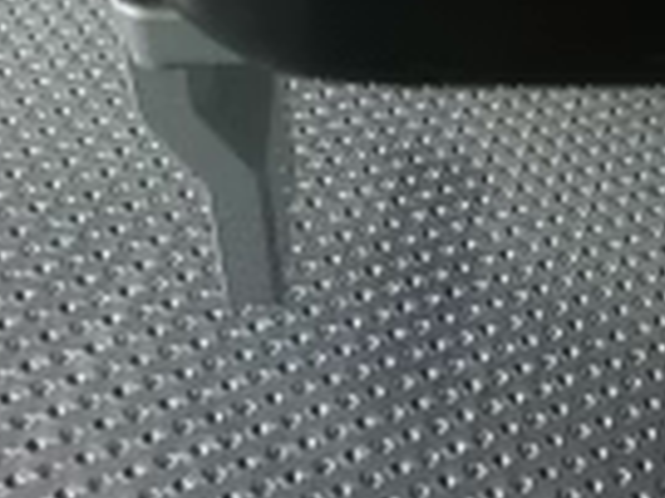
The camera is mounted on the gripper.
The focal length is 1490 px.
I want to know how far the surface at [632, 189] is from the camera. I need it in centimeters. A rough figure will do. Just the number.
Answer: 80
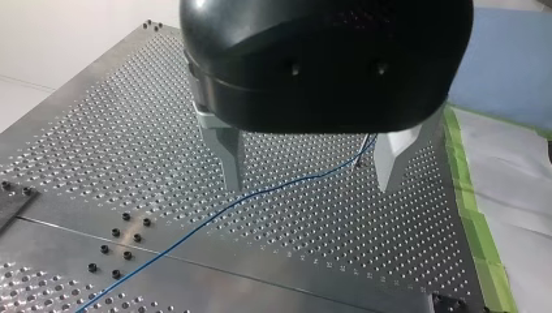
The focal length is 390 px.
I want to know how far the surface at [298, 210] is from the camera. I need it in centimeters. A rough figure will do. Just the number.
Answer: 64
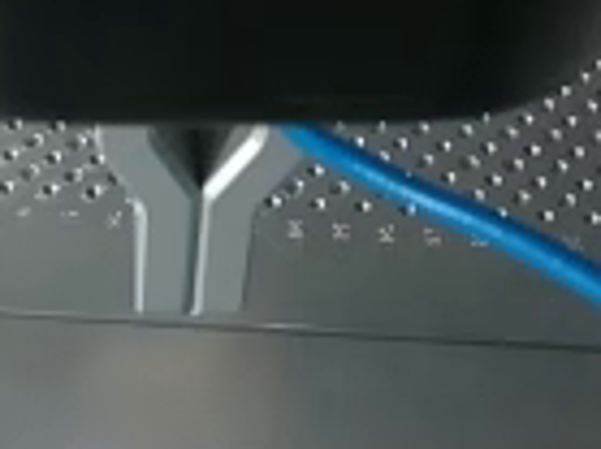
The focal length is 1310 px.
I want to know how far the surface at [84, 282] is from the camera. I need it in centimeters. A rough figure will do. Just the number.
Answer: 55
